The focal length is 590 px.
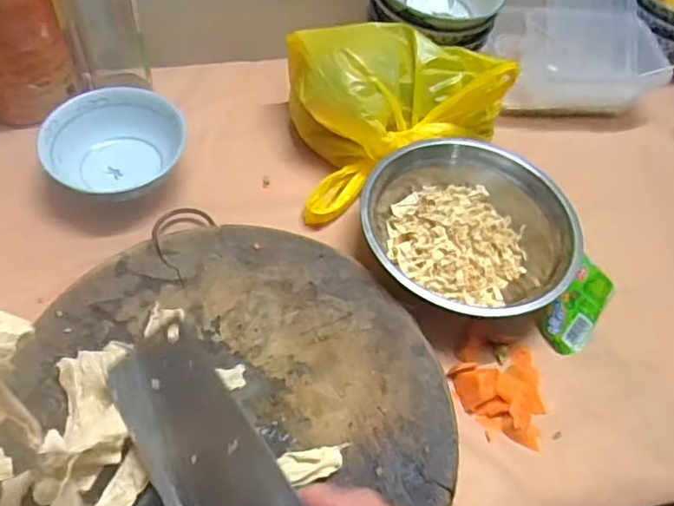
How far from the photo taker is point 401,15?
66.3cm

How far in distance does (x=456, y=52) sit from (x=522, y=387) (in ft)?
1.233

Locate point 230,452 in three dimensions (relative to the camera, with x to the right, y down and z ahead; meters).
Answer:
(-0.072, 0.134, 0.396)

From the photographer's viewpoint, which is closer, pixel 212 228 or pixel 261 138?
pixel 212 228

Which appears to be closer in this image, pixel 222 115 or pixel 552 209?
pixel 552 209

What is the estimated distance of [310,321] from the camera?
52.4 centimetres

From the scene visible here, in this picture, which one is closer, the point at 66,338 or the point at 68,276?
the point at 66,338

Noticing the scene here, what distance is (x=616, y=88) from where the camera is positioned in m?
0.759

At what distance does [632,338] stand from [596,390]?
7.1cm

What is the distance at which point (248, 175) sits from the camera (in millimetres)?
665

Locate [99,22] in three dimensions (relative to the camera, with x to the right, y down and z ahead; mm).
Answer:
(-263, -255, 639)

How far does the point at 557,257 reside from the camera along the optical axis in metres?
0.600

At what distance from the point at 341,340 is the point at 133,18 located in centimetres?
42.5

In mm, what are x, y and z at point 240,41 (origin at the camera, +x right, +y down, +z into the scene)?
(-129, -284, 785)

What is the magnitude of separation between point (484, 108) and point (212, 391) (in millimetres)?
436

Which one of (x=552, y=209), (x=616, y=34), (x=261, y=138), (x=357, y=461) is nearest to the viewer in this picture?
(x=357, y=461)

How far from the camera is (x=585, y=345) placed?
581mm

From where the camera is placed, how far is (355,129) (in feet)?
2.029

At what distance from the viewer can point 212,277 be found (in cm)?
54.0

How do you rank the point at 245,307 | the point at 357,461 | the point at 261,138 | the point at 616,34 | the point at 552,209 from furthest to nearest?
the point at 616,34 > the point at 261,138 > the point at 552,209 > the point at 245,307 > the point at 357,461

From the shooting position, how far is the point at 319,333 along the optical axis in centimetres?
51.8

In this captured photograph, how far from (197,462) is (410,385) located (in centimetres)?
18.7

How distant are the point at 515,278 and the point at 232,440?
0.346 metres
